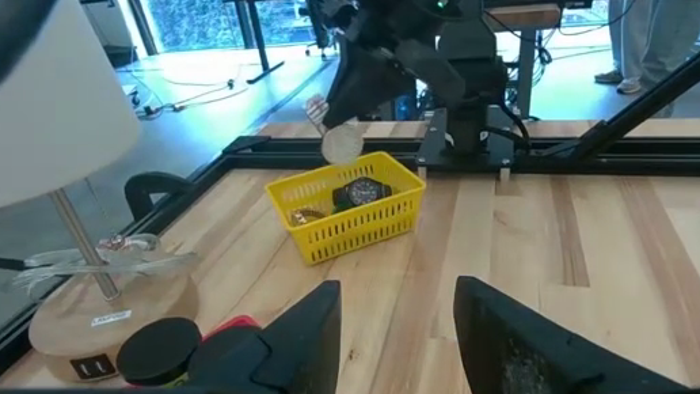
In camera coordinates, the point at [80, 23] has a depth of 0.299 m.
The point at [548, 314] has a depth from the camera of 0.357 m.
Depth-wise, of the point at [566, 313] and the point at [229, 0], the nearer is the point at [566, 313].
The point at [198, 90] appears at a camera distance of 4.215 m.
The point at [457, 256] is at a depth of 0.440 m.
The camera is separated from the point at [375, 204] by 0.442 m.
